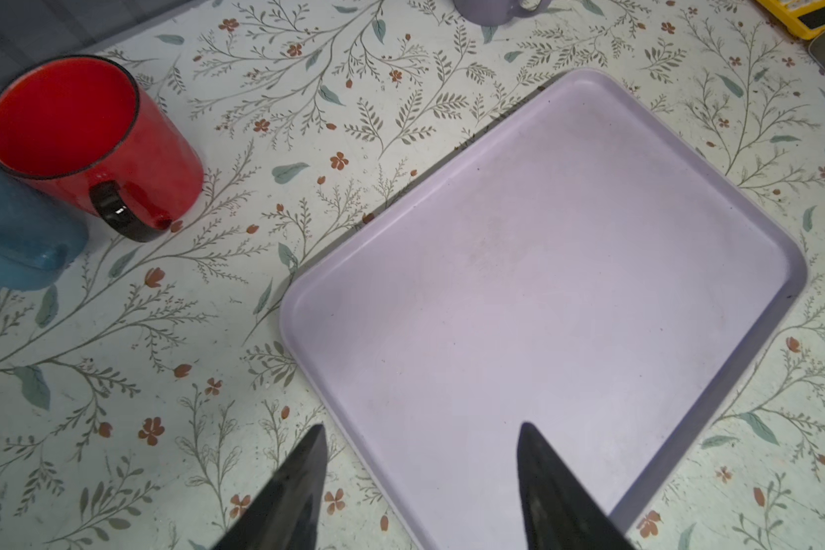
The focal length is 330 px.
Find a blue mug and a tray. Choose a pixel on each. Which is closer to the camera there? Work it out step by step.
Blue mug: pixel (29, 255), depth ≈ 22.6 cm
Tray: pixel (571, 288), depth ≈ 27.7 cm
Compare the depths: 22.6 < 27.7
Answer: blue mug
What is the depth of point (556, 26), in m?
0.37
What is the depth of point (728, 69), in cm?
36.5
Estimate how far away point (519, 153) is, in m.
0.31
